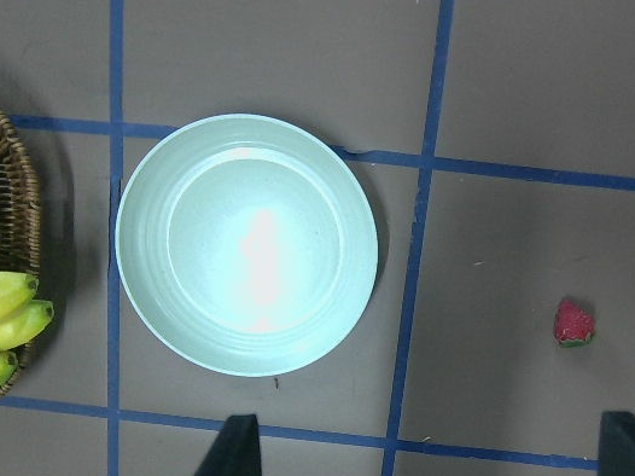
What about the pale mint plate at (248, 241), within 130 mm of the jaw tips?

nope

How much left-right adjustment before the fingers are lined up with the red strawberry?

125 mm to the right

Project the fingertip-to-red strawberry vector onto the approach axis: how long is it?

271 mm

